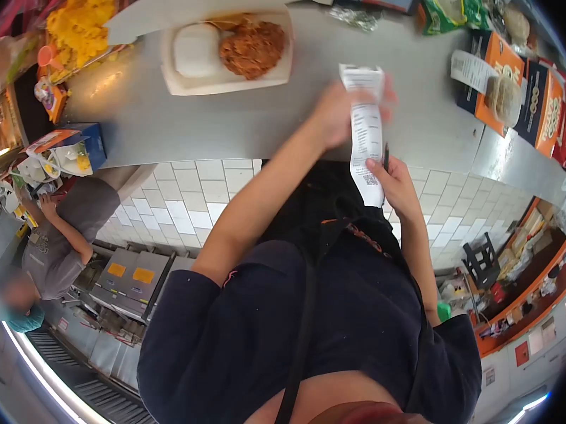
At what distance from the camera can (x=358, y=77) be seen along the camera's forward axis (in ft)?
0.753

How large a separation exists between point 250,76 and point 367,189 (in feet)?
0.800

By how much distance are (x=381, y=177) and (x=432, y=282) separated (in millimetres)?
208

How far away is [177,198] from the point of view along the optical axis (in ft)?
5.271

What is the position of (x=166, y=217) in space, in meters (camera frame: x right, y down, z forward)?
(-1.068, 0.058, 1.797)

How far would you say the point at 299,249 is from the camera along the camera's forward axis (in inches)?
9.59

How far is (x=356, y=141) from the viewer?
11.38 inches

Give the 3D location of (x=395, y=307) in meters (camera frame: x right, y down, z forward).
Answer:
(0.119, 0.100, 0.191)

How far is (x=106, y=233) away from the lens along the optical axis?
6.779ft

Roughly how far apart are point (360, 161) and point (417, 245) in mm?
163

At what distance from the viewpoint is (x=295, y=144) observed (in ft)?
0.927

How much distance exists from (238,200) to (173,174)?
137.8 centimetres

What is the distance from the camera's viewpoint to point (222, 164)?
1.366 m

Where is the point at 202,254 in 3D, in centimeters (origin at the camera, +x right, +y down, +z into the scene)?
(-11.8, 6.3, 30.1)

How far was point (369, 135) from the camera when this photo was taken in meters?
0.293

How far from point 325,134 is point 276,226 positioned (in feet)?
0.610

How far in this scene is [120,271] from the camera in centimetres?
182.5
